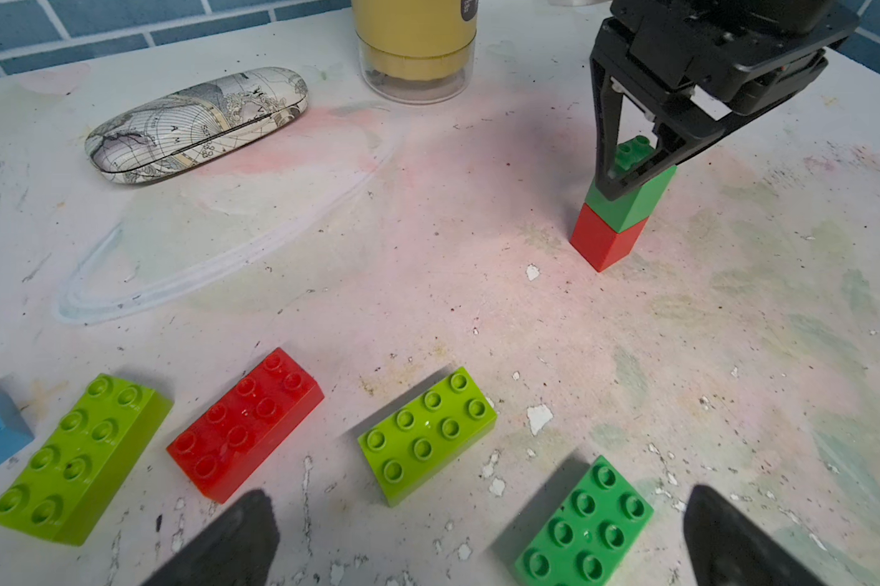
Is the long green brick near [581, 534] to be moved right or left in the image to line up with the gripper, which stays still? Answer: left
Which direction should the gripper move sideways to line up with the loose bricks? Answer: left
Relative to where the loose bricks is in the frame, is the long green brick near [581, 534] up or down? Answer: down
